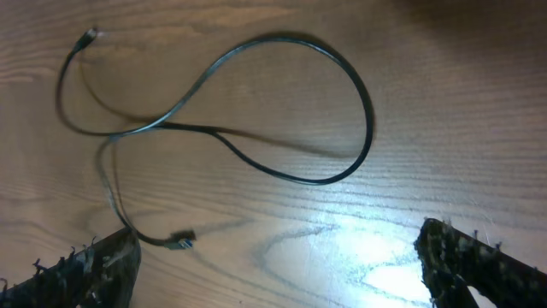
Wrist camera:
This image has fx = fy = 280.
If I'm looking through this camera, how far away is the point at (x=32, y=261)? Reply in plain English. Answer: Roughly 50.9 centimetres from the viewpoint.
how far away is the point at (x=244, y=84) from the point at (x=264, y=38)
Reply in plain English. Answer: The distance is about 4.2 centimetres.
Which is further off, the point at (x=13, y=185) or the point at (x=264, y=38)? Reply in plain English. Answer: Farther: the point at (x=13, y=185)
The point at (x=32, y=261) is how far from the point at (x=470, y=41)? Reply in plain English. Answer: Best guess: 71.3 centimetres.
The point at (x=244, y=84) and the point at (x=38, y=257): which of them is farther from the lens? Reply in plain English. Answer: The point at (x=38, y=257) is further away.
